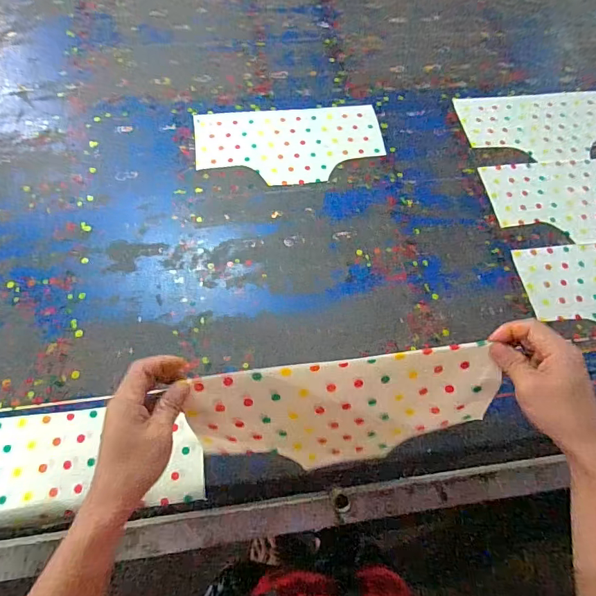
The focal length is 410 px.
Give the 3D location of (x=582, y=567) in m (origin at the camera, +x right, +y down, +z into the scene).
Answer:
(0.251, 0.238, 0.362)

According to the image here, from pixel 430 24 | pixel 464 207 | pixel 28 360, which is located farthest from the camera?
pixel 430 24

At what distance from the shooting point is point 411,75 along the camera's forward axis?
79.7 centimetres

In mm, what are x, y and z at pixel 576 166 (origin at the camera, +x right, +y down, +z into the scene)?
(492, -232, 723)

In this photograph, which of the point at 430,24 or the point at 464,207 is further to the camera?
the point at 430,24

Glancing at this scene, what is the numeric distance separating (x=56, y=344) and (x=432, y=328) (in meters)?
0.515

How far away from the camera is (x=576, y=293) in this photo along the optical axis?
2.040ft

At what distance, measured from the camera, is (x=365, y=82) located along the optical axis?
78.6 cm

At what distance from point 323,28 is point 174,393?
0.817 m

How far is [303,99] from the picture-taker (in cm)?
76.8

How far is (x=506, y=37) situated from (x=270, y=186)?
609mm

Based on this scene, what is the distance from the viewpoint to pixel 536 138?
74.6 centimetres

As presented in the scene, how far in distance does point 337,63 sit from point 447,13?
11.17 inches

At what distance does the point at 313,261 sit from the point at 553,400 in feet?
1.166

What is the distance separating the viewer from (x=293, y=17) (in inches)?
33.99

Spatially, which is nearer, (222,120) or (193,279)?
(193,279)

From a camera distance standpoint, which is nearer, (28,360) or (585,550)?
(585,550)

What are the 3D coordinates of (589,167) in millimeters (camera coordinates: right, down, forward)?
(516, -231, 724)

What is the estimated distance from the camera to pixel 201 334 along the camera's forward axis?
1.846ft

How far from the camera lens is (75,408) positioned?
51.4 centimetres

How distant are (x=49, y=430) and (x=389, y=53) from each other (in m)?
0.875

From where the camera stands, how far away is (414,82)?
31.12 inches

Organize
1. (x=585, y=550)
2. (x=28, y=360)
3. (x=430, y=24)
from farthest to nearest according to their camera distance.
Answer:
(x=430, y=24) > (x=28, y=360) > (x=585, y=550)
